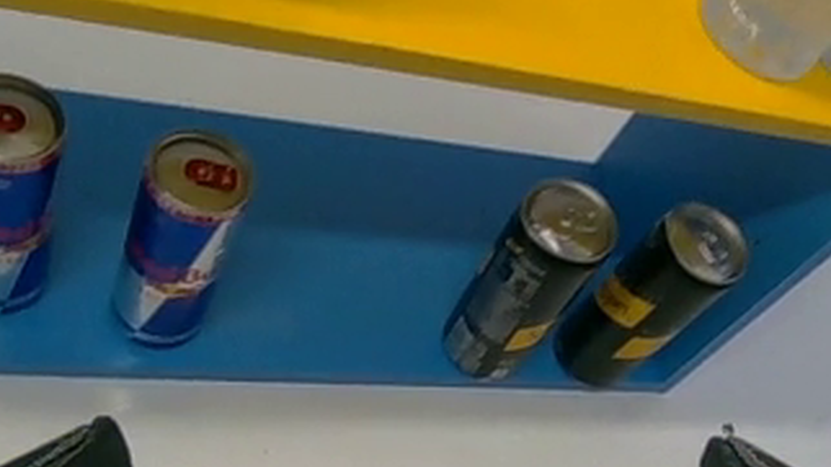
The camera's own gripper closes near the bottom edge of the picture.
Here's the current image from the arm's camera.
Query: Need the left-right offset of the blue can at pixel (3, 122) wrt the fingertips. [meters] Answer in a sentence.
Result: Laterally, the blue can at pixel (3, 122) lies away from the gripper tips by 0.198 meters left.
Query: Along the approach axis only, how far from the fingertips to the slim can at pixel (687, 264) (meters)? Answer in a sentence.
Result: Along where the gripper points, the separation between its tips and the slim can at pixel (687, 264) is 0.314 meters.
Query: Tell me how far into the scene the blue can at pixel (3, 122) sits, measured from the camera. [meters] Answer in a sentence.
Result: From the viewpoint of this photo, the blue can at pixel (3, 122) is 0.451 meters away.
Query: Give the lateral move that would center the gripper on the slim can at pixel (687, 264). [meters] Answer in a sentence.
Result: To be in line with the slim can at pixel (687, 264), the fingertips should slide 0.135 meters right.
